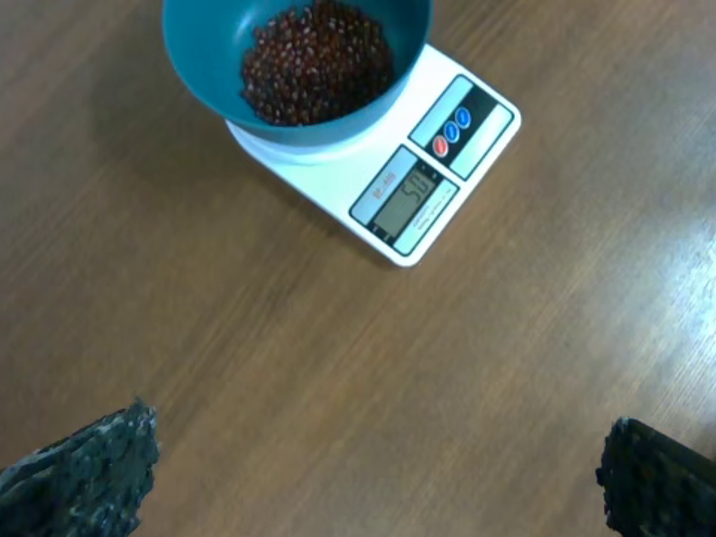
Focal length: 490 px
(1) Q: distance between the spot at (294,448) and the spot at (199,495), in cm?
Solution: ~7.5cm
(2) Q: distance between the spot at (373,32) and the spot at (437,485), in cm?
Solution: ~33.2cm
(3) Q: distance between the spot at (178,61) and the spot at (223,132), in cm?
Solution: ~10.3cm
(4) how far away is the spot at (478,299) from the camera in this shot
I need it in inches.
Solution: Approximately 14.0in.
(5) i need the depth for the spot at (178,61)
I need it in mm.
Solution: Roughly 300mm.
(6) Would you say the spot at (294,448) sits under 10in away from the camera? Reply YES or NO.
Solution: NO
